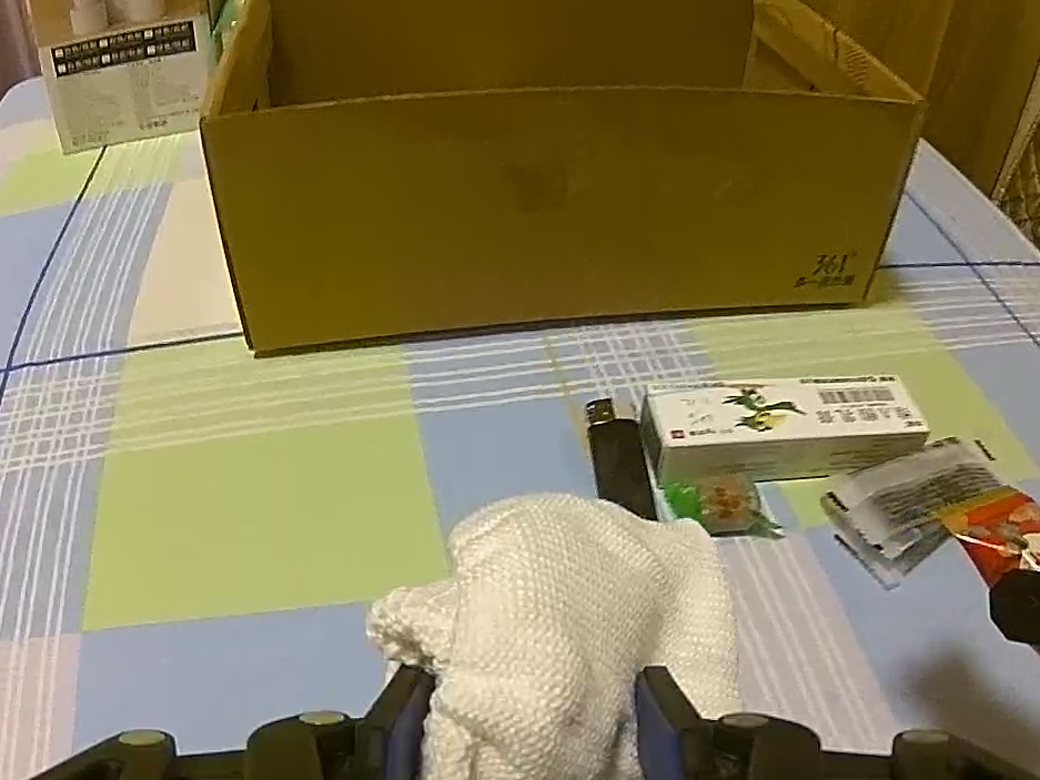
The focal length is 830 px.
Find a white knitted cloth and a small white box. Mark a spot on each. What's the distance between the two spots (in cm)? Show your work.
White knitted cloth: at (568, 591), depth ≈ 14.3 cm
Small white box: at (771, 426), depth ≈ 34.0 cm
Difference across the image ≈ 10.2 cm
Depth difference = 34.0 − 14.3 = 19.7 cm
Total distance = √(difference across the image² + depth difference²) = √(10.2² + 19.7²) = 22.2 cm
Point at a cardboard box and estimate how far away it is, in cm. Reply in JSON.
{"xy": [463, 145], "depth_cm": 32.6}
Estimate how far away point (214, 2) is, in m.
0.490
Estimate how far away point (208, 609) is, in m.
0.298
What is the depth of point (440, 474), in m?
0.351
